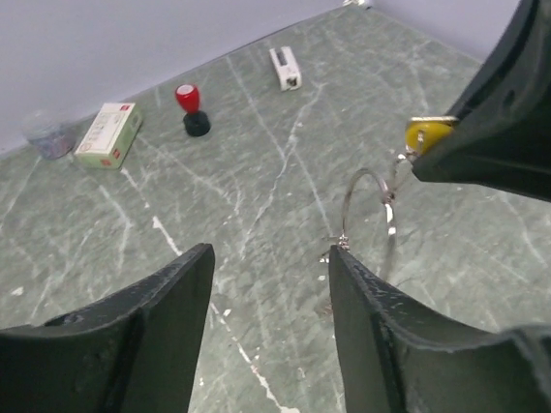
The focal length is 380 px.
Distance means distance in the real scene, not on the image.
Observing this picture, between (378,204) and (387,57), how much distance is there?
1.134 feet

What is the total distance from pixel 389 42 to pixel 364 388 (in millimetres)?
760

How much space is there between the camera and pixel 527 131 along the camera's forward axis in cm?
11.3

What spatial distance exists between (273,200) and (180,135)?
205 mm

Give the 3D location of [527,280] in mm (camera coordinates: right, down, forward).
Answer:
(275, 81, 403)

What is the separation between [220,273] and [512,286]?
0.325m

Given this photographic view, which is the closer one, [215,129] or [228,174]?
[228,174]

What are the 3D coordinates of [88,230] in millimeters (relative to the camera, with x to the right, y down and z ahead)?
(-247, 32, 505)

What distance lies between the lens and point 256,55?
0.728 metres

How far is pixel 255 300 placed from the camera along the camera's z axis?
0.422 metres

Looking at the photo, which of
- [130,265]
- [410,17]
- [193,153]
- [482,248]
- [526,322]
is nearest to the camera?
[526,322]

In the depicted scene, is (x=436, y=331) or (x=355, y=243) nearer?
(x=436, y=331)

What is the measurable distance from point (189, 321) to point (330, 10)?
2.875 ft

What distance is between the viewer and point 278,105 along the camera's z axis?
628mm

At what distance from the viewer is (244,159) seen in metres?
0.560

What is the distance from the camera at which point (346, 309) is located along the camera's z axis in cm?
10.0

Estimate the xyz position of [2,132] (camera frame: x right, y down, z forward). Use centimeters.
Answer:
(-44.1, -11.9, 61.9)

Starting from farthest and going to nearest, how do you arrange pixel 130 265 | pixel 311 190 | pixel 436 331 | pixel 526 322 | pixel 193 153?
pixel 193 153 → pixel 311 190 → pixel 130 265 → pixel 526 322 → pixel 436 331

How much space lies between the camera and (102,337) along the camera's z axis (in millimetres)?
63

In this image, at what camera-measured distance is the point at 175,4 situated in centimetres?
64.6

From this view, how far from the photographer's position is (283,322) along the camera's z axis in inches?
15.86

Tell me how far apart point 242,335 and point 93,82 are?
512mm

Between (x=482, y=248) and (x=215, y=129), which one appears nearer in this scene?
(x=482, y=248)
